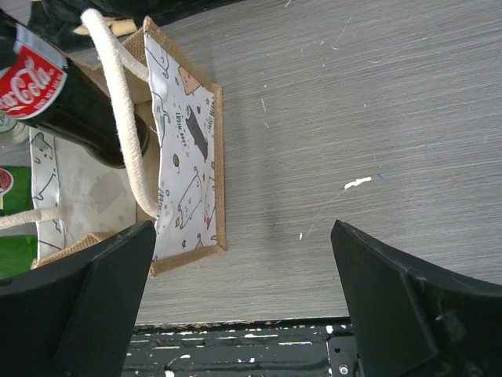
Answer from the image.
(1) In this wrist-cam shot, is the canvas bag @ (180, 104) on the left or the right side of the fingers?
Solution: Left
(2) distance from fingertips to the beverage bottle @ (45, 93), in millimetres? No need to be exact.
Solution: About 162 millimeters
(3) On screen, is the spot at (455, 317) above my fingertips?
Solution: No
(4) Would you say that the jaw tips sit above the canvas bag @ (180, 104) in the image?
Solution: No
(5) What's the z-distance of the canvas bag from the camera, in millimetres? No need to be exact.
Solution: About 309 millimeters
